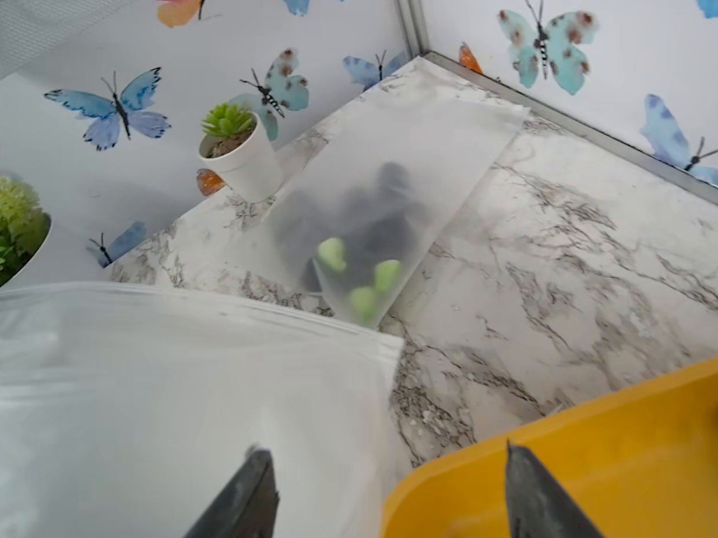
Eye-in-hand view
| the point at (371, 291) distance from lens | 36.1 cm |
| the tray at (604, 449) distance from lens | 24.7 cm |
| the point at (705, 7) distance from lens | 28.1 cm |
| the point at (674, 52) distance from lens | 31.9 cm |
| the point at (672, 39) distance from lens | 31.5 cm |
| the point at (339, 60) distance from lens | 64.5 cm |
